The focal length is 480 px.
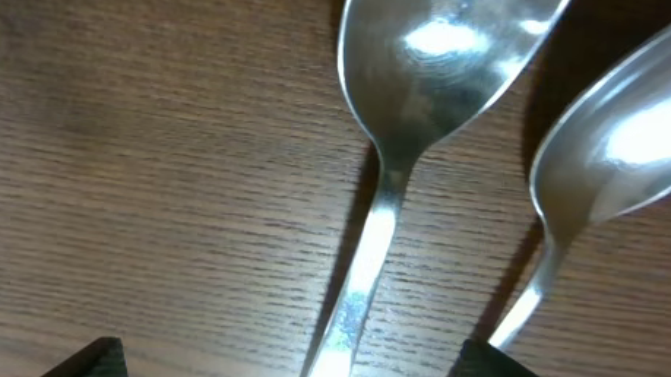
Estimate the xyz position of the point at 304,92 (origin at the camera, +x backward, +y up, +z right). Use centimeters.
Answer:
(-11.1, 2.2, -0.7)

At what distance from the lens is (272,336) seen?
145 mm

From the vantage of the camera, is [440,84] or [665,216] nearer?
[440,84]

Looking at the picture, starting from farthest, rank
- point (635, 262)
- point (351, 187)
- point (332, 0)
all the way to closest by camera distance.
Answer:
point (635, 262) → point (351, 187) → point (332, 0)

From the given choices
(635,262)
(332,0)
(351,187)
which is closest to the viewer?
(332,0)

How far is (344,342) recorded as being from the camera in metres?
0.148

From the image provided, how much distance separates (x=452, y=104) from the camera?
10.8 cm

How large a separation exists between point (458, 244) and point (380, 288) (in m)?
0.025

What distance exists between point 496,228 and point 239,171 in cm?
7.2

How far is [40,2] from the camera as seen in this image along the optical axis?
94 millimetres

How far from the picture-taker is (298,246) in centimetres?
13.1

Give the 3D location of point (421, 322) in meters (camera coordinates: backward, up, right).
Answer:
(-0.149, -0.041, 0.026)

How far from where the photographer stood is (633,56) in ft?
0.320

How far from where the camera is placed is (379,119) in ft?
0.361

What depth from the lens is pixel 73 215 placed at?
0.118 metres

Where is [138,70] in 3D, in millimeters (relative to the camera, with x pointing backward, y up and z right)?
(-103, 27, -45)

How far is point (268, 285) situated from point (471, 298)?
0.061 meters

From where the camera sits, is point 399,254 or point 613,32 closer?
point 613,32

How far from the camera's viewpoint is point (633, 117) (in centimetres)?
10.7

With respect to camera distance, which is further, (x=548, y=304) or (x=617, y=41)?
(x=548, y=304)

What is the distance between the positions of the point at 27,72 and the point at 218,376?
0.348 feet

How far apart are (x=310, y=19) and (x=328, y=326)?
8.9 centimetres
